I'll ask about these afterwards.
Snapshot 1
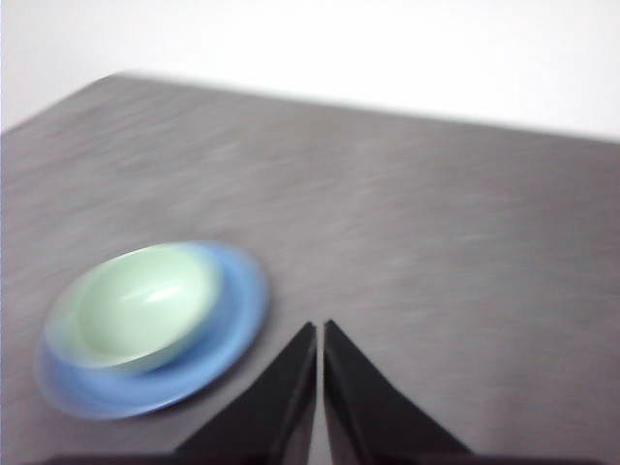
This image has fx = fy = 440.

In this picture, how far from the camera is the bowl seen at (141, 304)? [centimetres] 46.0 cm
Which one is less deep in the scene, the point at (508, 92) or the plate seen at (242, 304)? the plate seen at (242, 304)
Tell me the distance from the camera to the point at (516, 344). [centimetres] 41.9 cm
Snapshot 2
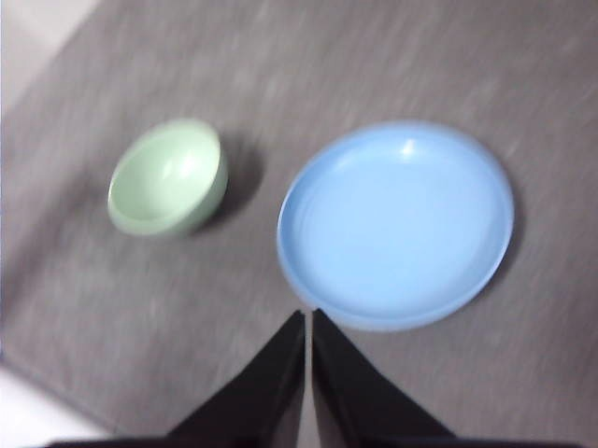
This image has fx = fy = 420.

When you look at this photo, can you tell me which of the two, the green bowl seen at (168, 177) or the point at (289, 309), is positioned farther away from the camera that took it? the green bowl seen at (168, 177)
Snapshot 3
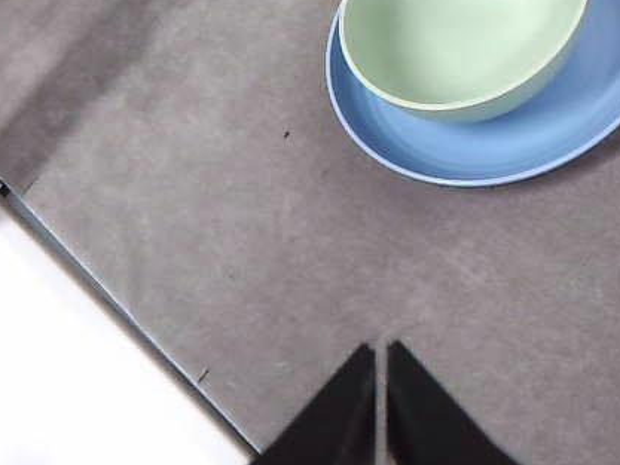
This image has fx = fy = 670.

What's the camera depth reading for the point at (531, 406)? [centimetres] 32.0 cm
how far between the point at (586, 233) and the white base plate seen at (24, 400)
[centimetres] 36.0 cm
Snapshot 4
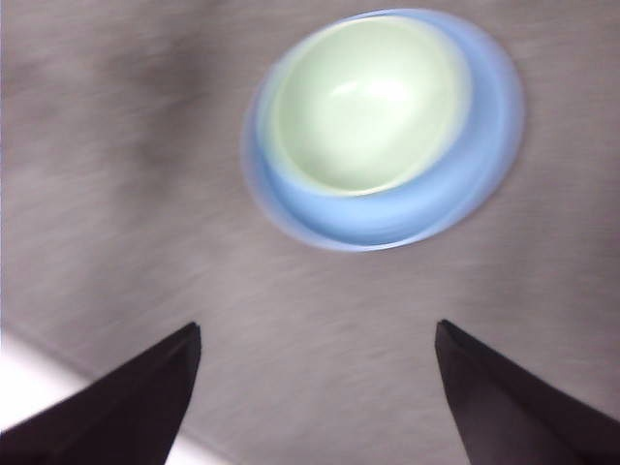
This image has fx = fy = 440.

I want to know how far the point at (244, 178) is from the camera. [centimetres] 37.8 cm
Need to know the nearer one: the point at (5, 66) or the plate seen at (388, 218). the plate seen at (388, 218)
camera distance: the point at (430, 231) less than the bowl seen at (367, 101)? yes
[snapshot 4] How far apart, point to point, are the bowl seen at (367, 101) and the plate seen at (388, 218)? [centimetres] 10.5 cm
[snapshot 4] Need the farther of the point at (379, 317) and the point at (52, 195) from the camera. the point at (52, 195)
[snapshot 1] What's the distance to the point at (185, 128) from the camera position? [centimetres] 76.3 cm
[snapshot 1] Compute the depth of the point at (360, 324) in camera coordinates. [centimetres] 44.5 cm
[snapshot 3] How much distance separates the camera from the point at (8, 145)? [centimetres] 55.3 cm
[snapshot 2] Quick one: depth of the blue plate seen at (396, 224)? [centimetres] 38.5 cm
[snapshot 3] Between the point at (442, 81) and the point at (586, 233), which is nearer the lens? the point at (586, 233)
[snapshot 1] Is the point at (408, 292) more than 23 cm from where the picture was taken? yes
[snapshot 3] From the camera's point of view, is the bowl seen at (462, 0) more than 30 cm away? yes
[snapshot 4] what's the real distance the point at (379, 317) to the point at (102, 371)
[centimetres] 22.9 cm
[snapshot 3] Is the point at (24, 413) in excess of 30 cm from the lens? yes
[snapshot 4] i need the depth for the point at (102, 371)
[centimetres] 35.9 cm
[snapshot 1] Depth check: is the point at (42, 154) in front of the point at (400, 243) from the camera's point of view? no
